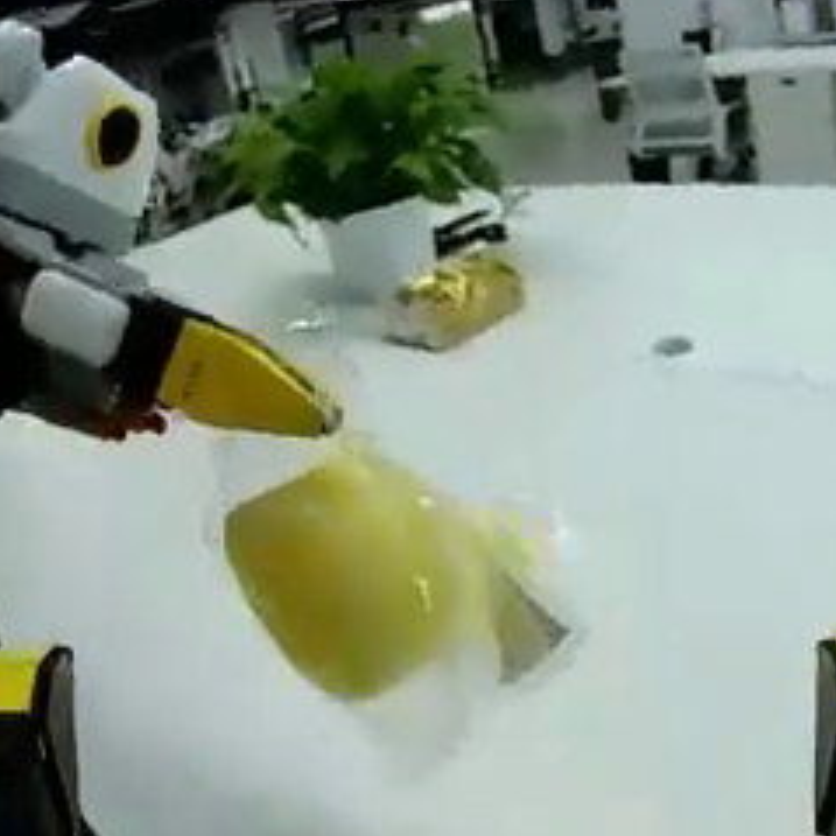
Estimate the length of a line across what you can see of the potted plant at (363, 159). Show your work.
Real span: about 27.7 cm
Opposite edges: (311, 218), (452, 63)
Span in the image = sqrt((452 - 311)^2 + (218 - 63)^2) = 210 px
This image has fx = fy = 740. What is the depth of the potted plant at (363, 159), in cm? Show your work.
Distance from the camera = focal length * real span / span in the image = 740 * 27.7 / 210 = 97.6 cm
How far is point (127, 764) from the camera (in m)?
0.339
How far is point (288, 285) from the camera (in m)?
1.202
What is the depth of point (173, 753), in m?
0.344
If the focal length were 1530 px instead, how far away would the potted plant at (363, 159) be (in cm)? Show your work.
Distance from the camera = focal length * real span / span in the image = 1530 * 27.7 / 210 = 201.8 cm
